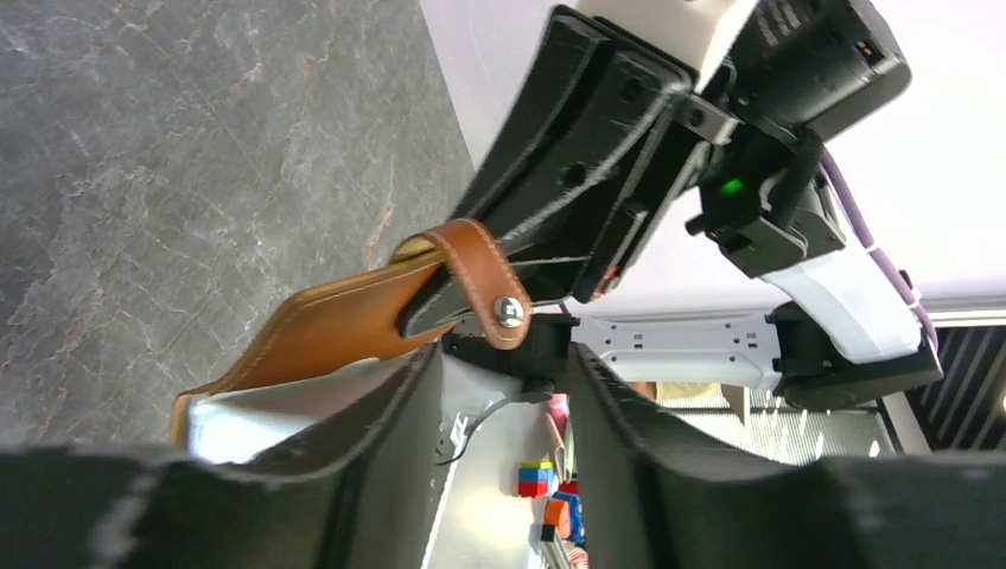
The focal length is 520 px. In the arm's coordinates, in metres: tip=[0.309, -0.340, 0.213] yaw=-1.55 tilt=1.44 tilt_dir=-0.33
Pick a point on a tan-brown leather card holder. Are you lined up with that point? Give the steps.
Tan-brown leather card holder: at (330, 328)
Going straight down, the gripper lands at: (349, 361)
Gap right in the image ≈ -0.024 m
Gap up in the image ≈ 0.004 m
Image right, in the arm's axes = (cos(yaw), sin(yaw)) = (cos(-1.55), sin(-1.55)) = (0.021, -1.000)
Image up, in the arm's axes = (-sin(yaw), cos(yaw)) = (1.000, 0.021)
Move = gap right * image right + gap up * image up = -0.024 * (0.021, -1.000) + 0.004 * (1.000, 0.021) = (0.003, 0.024) m
Goal = tip + move = (0.309, -0.340) + (0.003, 0.024) = (0.312, -0.316) m
Length of the move = sqrt(0.003^2 + 0.024^2) = 0.024 m
Lined up (within 0.02 m)? 0.024 >= 0.02, so no
